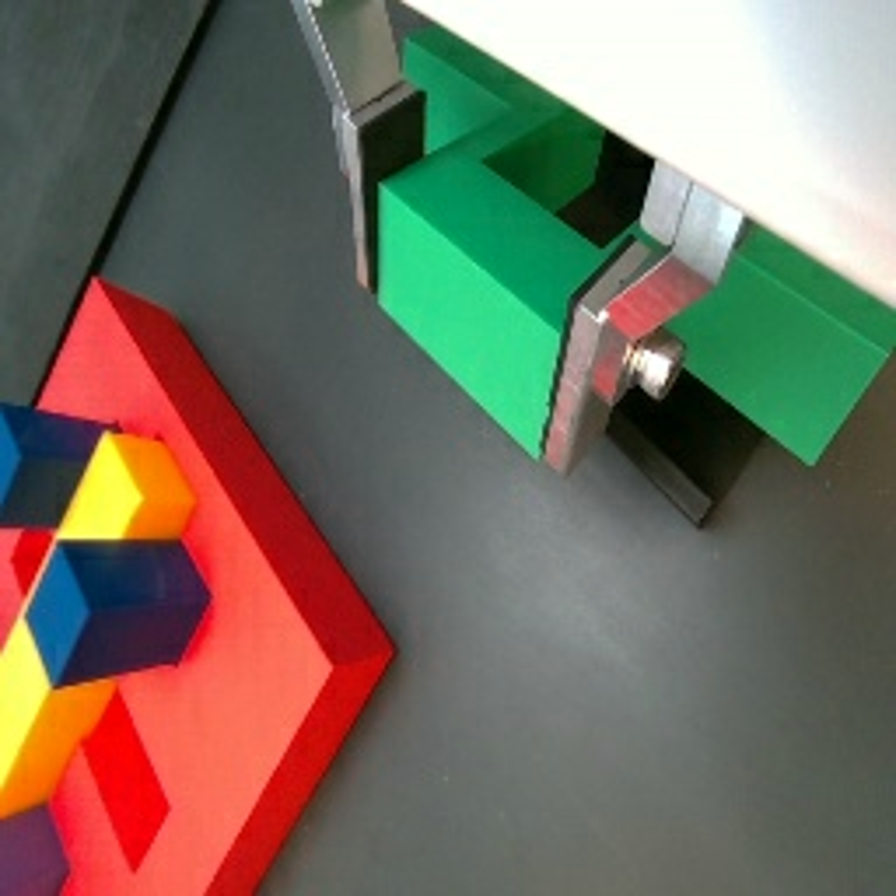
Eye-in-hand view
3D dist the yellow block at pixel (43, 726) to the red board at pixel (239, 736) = 10.6 centimetres
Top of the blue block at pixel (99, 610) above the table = 10.9 centimetres
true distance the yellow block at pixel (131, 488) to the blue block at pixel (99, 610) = 4.8 centimetres
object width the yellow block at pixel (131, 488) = 4.8 centimetres
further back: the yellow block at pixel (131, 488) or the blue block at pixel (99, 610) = the yellow block
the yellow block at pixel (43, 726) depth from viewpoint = 25.9 centimetres
